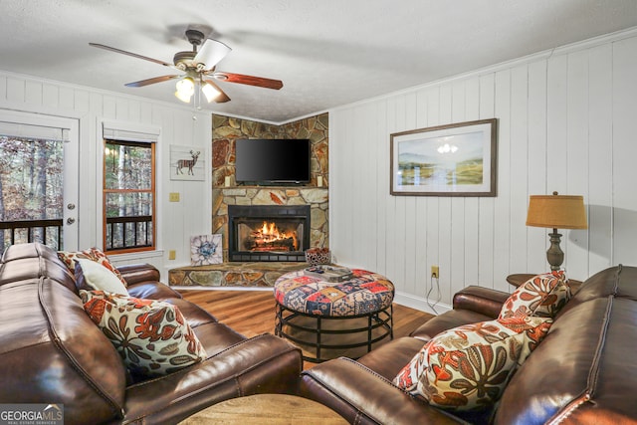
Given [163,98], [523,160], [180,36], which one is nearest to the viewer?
[180,36]

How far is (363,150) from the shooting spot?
13.1ft

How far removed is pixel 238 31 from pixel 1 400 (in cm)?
226

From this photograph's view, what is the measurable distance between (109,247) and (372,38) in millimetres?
3612

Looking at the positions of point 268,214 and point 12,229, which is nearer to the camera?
point 12,229

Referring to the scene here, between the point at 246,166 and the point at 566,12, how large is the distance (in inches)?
145

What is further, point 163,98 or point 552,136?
point 163,98

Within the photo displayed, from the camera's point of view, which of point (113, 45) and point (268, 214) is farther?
point (268, 214)

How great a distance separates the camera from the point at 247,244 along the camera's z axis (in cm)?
463

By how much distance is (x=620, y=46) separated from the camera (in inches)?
89.7

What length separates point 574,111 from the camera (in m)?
2.47

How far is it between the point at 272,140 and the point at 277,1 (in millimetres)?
2691

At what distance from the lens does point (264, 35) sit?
2.32 metres

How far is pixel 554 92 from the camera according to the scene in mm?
2562

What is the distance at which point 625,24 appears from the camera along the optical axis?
2.16 meters

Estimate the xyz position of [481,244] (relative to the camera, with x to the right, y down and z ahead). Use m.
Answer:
(1.49, 0.29, 3.03)

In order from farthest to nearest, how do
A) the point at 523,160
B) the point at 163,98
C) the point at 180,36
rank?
the point at 163,98 → the point at 523,160 → the point at 180,36

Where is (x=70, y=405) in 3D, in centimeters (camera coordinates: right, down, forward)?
(-60, 47, 80)

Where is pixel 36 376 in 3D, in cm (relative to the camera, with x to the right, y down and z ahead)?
(-65, 38, 76)

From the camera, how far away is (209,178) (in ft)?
14.9

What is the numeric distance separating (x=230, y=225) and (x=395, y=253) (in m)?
2.28

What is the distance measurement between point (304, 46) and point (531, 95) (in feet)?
6.18

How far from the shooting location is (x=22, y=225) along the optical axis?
128 inches
